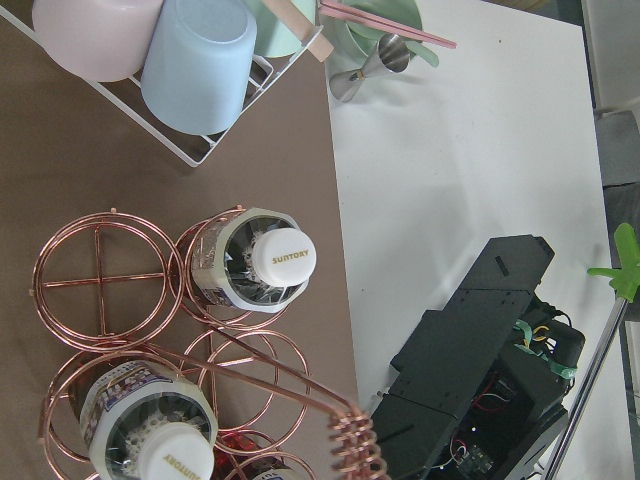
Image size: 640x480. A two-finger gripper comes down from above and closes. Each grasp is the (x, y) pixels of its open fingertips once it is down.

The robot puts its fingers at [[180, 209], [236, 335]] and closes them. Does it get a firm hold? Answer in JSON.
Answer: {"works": false, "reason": "misses"}

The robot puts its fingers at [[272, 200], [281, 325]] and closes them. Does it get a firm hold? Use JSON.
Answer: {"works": true}

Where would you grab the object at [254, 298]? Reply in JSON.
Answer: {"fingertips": [[238, 319], [295, 199]]}

